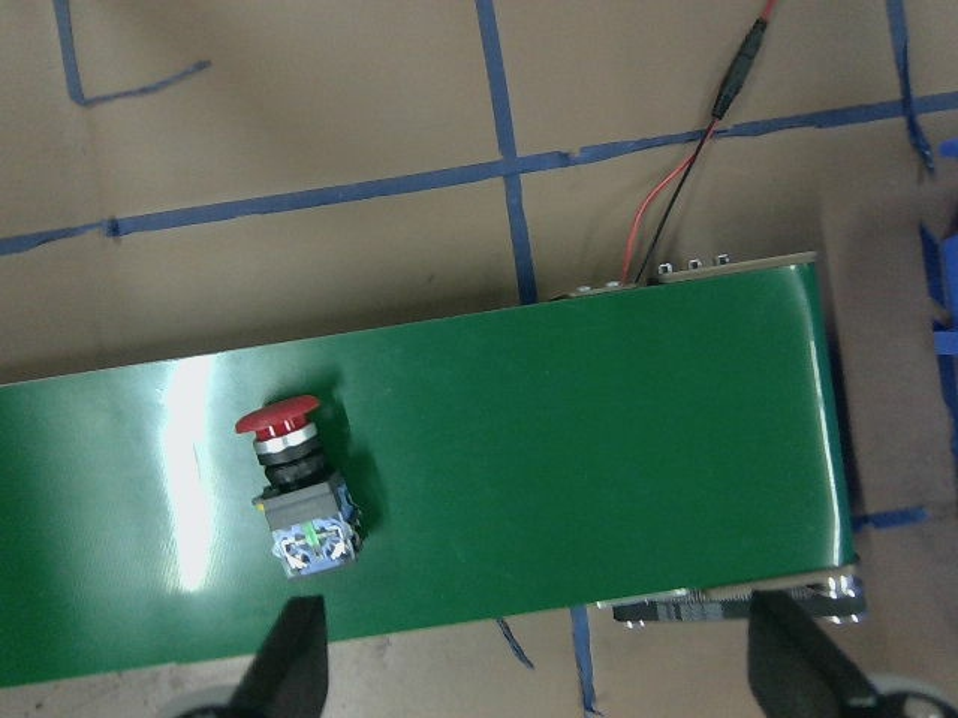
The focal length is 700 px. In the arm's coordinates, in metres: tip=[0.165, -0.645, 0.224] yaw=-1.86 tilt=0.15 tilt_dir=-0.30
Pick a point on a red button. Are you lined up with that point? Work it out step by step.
Red button: pixel (277, 419)
Going straight down, the gripper lands at: (508, 491)
Error right in the image: about -0.107 m
Error up in the image: about 0.039 m
Image right, in the arm's axes = (cos(yaw), sin(yaw)) = (cos(-1.86), sin(-1.86)) = (-0.285, -0.958)
Image up, in the arm's axes = (-sin(yaw), cos(yaw)) = (0.958, -0.285)
Move = error right * image right + error up * image up = -0.107 * (-0.285, -0.958) + 0.039 * (0.958, -0.285) = (0.068, 0.091) m
Target = tip + move = (0.165, -0.645) + (0.068, 0.091) = (0.233, -0.554) m
Length of the move = sqrt(0.068^2 + 0.091^2) = 0.114 m
Lined up (within 0.02 m)? 0.114 >= 0.02, so no
